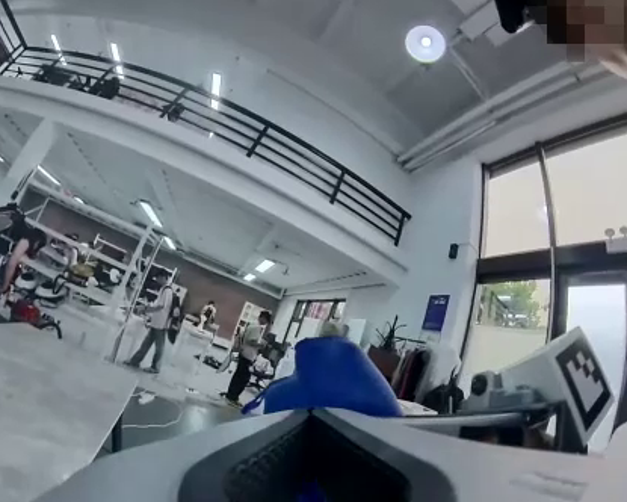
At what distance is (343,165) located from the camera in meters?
3.780

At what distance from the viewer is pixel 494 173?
3.214 meters

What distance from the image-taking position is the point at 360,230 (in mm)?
3128

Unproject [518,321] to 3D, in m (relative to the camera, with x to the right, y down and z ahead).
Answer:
(2.293, 0.673, 1.942)

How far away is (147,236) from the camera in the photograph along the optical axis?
2.204m

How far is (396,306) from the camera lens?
3.233 meters

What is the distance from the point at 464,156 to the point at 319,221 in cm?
284.0

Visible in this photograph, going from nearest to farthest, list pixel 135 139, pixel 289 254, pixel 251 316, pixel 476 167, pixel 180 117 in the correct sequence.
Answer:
pixel 135 139
pixel 180 117
pixel 476 167
pixel 289 254
pixel 251 316

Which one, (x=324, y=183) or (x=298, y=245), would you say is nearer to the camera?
(x=324, y=183)

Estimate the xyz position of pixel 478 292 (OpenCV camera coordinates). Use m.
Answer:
(2.098, 0.452, 2.503)

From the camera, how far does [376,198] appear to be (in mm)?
3850

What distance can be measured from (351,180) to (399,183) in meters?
1.226

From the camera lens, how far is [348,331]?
3.388 meters

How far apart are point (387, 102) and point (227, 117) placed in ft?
10.181

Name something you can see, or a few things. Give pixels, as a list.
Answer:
- cloth [333,378]

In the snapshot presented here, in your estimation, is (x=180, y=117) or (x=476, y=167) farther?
(x=476, y=167)

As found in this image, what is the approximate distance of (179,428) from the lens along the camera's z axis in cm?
141.9

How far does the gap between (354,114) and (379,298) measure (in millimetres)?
3341
